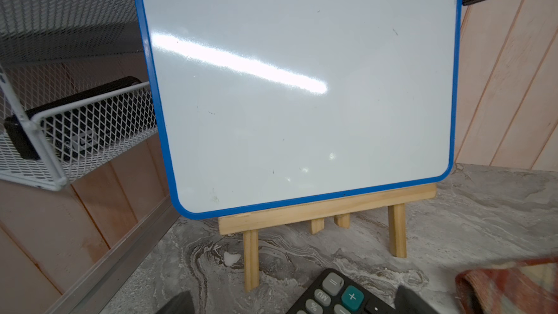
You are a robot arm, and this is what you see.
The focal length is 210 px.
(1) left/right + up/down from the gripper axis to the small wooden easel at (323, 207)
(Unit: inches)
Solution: Right: 1.1 in, then down: 1.0 in
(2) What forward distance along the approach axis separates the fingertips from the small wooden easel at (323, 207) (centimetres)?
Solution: 10.5 cm
